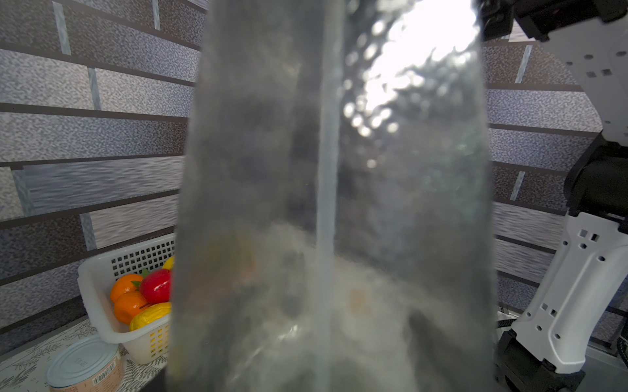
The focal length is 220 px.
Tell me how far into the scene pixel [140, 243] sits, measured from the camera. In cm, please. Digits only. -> 52.3
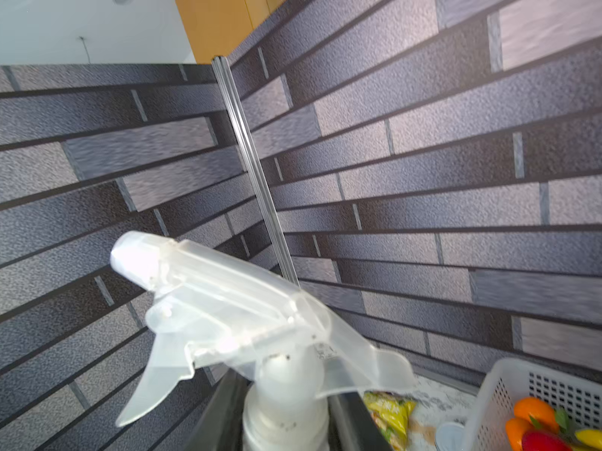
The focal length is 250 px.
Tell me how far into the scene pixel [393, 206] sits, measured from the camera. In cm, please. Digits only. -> 62.8
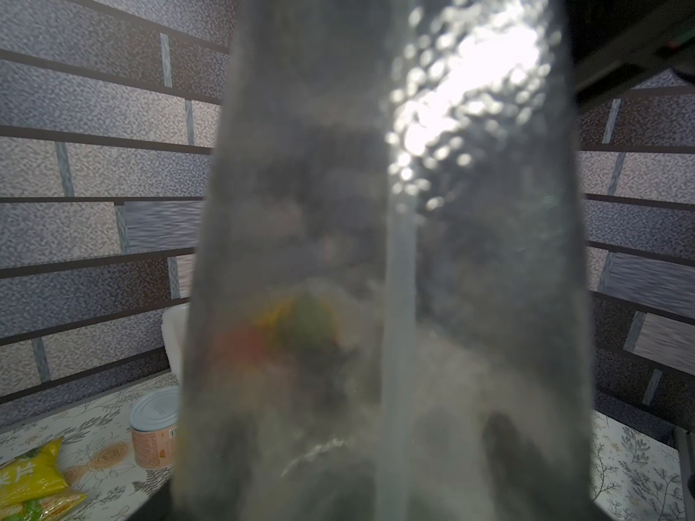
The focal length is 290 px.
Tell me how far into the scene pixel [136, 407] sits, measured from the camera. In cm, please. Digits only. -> 40.6
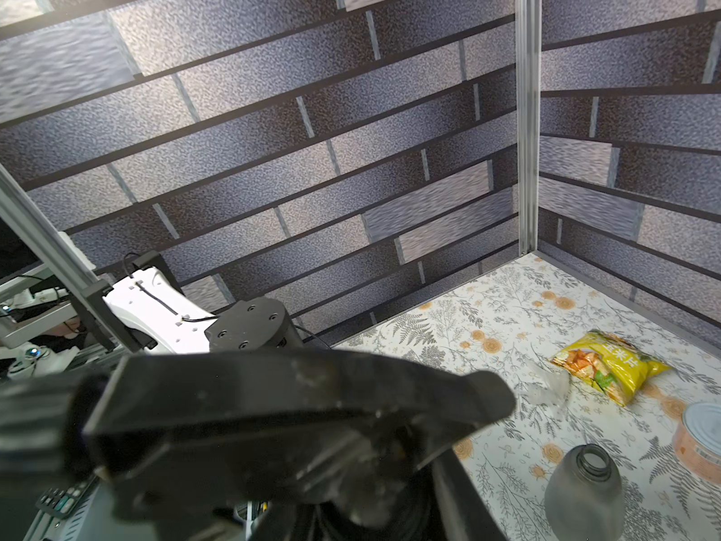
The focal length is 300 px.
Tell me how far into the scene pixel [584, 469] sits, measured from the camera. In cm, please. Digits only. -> 31.6
